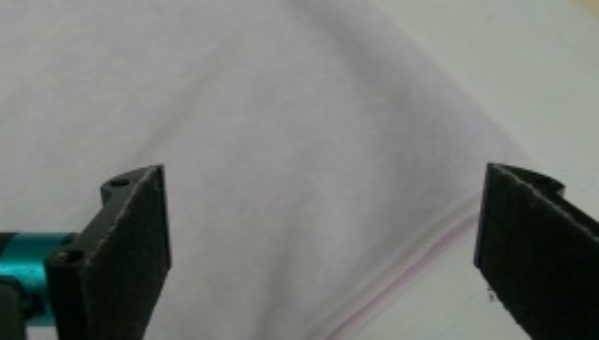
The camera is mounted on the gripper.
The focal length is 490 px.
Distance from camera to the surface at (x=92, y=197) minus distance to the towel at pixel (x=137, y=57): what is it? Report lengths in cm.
-3.0 centimeters.
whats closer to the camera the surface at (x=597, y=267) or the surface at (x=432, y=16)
The surface at (x=597, y=267).
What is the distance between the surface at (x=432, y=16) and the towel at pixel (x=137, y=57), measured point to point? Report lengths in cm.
14.4 centimeters.
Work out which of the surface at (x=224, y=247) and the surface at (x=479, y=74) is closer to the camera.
The surface at (x=224, y=247).
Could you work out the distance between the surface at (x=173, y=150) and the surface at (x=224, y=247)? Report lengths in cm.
4.8 centimeters.
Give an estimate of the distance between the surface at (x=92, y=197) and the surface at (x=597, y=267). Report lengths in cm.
17.4 centimeters.
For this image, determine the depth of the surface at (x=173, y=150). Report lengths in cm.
20.3 centimeters.
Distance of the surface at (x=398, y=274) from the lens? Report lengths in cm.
18.7 centimeters.
